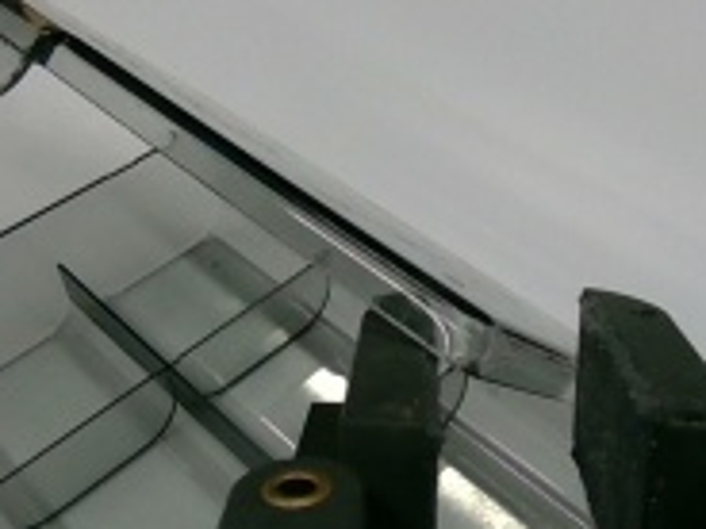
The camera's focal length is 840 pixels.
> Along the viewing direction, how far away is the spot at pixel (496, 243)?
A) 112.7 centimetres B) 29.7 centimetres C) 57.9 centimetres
B) 29.7 centimetres
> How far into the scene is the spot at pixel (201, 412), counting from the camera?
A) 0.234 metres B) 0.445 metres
A) 0.234 metres
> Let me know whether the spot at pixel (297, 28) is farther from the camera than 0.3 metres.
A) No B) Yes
B) Yes
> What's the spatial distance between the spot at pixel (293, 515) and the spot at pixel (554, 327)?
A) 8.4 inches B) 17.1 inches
A) 8.4 inches
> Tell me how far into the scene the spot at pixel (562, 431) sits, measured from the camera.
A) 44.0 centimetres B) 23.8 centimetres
B) 23.8 centimetres
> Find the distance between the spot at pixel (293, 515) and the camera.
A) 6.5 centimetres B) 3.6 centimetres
A) 6.5 centimetres
